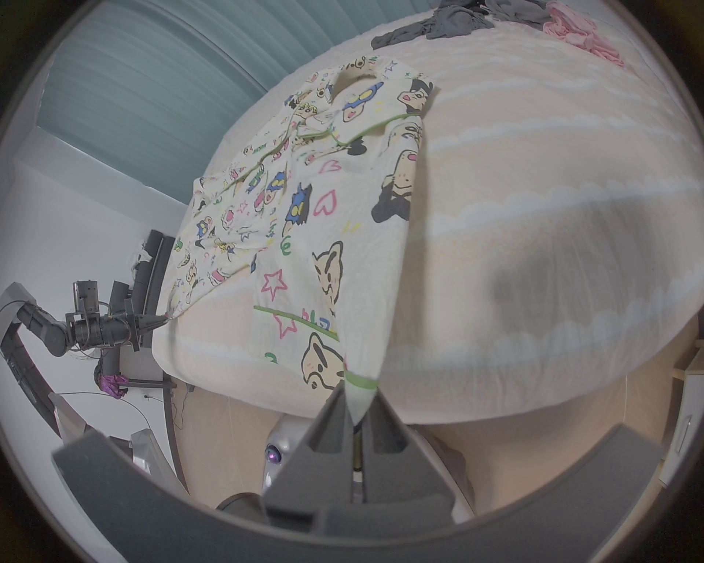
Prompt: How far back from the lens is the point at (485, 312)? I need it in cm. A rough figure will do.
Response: Around 9cm

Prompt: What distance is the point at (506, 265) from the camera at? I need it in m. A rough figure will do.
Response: Around 0.08m

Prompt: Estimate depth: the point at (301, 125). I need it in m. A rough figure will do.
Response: Around 0.23m

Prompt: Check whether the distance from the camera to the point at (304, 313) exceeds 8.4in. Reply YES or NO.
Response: NO

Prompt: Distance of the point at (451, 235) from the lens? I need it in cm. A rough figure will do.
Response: Around 10cm

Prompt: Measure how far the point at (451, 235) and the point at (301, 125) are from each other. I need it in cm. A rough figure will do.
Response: Around 27cm

